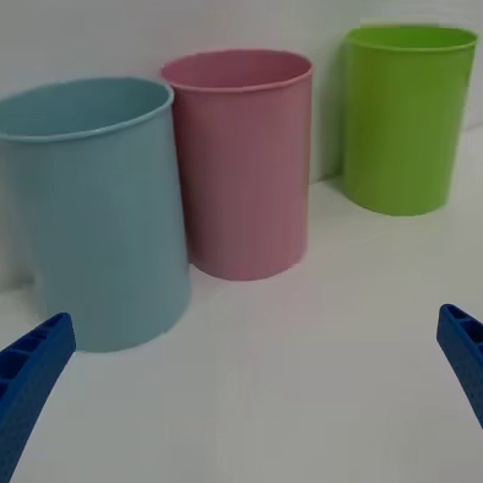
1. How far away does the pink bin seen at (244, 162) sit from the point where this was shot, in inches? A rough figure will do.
That's 19 inches.
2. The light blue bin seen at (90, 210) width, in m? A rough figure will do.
Somewhere near 0.15 metres.
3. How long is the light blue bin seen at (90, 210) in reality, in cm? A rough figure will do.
Probably 26 centimetres.
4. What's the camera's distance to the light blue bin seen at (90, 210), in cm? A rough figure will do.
Close to 38 centimetres.
